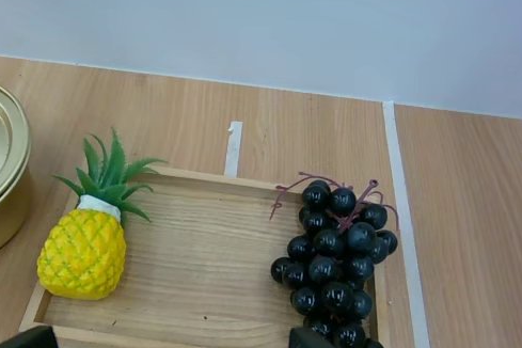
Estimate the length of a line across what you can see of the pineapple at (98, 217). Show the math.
True span: about 12.4 cm
Endpoints: (79, 298), (117, 137)
Span in the image = sqrt((117 - 79)^2 + (298 - 137)^2) = 165 px
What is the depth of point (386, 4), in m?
0.368
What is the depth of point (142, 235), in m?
0.347
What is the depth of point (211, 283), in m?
0.329
